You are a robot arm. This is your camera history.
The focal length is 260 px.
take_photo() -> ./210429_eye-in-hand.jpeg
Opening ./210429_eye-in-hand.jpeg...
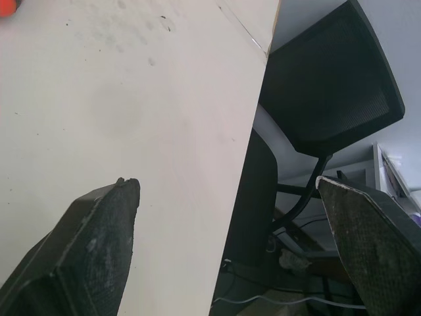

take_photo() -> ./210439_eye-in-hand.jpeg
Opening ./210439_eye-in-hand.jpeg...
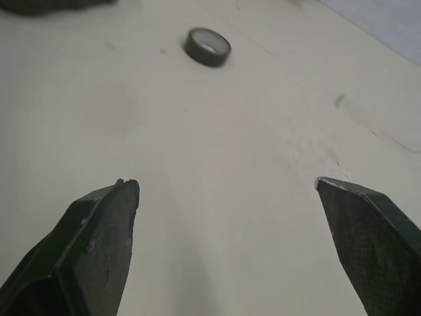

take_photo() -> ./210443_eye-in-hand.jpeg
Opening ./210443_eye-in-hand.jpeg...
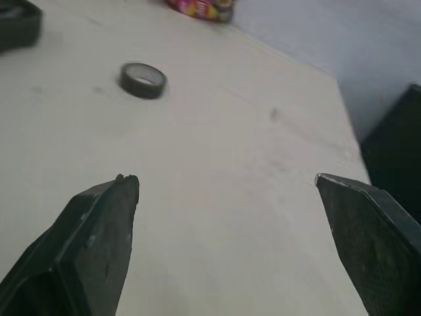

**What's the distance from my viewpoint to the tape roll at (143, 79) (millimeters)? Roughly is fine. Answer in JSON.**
{"answer_mm": 296}

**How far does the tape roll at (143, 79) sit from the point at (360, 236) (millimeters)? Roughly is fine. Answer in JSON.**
{"answer_mm": 278}

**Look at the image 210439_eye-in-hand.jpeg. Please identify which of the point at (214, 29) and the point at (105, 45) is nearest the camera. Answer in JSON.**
{"answer": "point at (105, 45)"}

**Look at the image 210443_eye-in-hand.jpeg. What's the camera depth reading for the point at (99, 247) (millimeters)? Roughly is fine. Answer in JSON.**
{"answer_mm": 63}

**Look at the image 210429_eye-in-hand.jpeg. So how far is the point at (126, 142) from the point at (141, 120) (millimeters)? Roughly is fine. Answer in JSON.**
{"answer_mm": 24}

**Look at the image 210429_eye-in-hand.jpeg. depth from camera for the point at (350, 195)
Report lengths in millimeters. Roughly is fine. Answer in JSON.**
{"answer_mm": 79}

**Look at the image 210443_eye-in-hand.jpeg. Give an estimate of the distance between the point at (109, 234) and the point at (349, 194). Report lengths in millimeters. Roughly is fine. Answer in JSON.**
{"answer_mm": 71}

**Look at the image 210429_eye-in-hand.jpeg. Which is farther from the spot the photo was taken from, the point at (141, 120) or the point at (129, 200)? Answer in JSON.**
{"answer": "point at (141, 120)"}

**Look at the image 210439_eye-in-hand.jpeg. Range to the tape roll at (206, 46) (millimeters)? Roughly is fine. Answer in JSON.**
{"answer_mm": 286}

